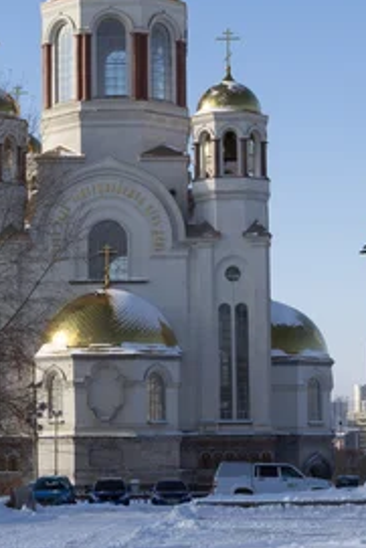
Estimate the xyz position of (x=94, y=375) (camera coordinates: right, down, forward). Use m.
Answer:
(-2.99, 3.40, 51.35)

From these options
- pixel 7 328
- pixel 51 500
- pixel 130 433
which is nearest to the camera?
pixel 7 328

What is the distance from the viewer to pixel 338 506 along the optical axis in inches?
1212

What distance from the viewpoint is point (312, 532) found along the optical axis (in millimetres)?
23261

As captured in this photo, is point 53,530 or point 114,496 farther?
point 114,496

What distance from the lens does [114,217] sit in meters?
56.4

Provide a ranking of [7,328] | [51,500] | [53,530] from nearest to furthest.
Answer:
1. [53,530]
2. [7,328]
3. [51,500]

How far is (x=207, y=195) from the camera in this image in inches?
2238

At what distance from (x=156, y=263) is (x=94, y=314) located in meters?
4.98

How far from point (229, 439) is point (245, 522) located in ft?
87.7

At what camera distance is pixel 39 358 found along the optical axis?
52.0m

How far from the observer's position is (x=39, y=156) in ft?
184

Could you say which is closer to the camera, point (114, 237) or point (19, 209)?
point (19, 209)

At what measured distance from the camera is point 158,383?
5215 centimetres

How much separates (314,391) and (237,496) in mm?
21632

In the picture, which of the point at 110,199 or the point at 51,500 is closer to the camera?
the point at 51,500

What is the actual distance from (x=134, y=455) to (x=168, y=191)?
36.3 ft

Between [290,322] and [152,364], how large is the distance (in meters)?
9.29

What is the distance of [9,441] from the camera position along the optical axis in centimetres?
5203

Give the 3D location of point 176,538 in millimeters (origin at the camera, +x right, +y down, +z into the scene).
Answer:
(-89, 3864, 22284)

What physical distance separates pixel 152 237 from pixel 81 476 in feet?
33.0

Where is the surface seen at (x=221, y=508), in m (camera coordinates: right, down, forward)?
(0.83, 5.10, 33.23)

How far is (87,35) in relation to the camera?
5724 centimetres
